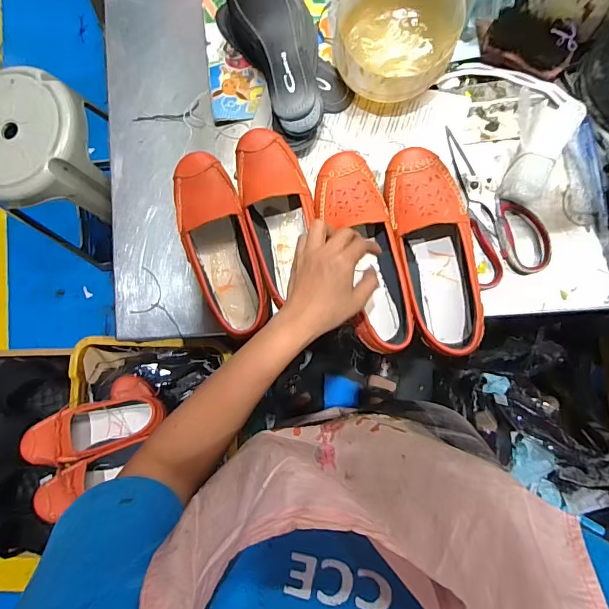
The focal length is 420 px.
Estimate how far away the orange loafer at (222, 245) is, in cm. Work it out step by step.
Edges: (189, 153), (248, 338)
Actual span across the view ≈ 25.5 cm
Span in the image = √((248 − 189)² + (338 − 153)²) = 194 px
Depth = focal length × actual span ÷ span in the image = 420 × 25.5 ÷ 194 = 55.2 cm
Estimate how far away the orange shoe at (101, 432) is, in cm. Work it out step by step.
Edges: (19, 448), (163, 411)
Actual span across the view ≈ 25.2 cm
Span in the image = √((163 − 19)² + (448 − 411)²) = 149 px
Depth = focal length × actual span ÷ span in the image = 420 × 25.2 ÷ 149 = 71.0 cm
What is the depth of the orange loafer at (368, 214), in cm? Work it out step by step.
Edges: (332, 155), (398, 351)
Actual span across the view ≈ 25.6 cm
Span in the image = √((398 − 332)² + (351 − 155)²) = 207 px
Depth = focal length × actual span ÷ span in the image = 420 × 25.6 ÷ 207 = 51.9 cm
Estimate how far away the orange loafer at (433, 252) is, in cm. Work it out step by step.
Edges: (410, 147), (464, 356)
Actual span across the view ≈ 26.1 cm
Span in the image = √((464 − 410)² + (356 − 147)²) = 216 px
Depth = focal length × actual span ÷ span in the image = 420 × 26.1 ÷ 216 = 50.8 cm
